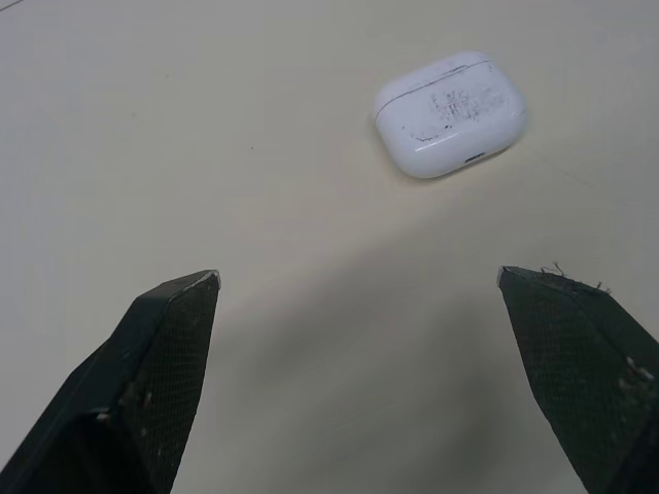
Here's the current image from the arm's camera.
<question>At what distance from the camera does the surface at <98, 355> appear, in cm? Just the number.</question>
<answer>6.2</answer>
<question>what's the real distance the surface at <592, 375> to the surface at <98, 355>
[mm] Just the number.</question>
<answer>81</answer>
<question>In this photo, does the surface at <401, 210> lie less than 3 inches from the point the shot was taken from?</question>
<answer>No.</answer>
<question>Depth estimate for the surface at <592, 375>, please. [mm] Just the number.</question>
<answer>67</answer>
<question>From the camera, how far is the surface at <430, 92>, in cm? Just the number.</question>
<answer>14.1</answer>
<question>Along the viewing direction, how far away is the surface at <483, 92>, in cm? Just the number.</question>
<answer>13.8</answer>
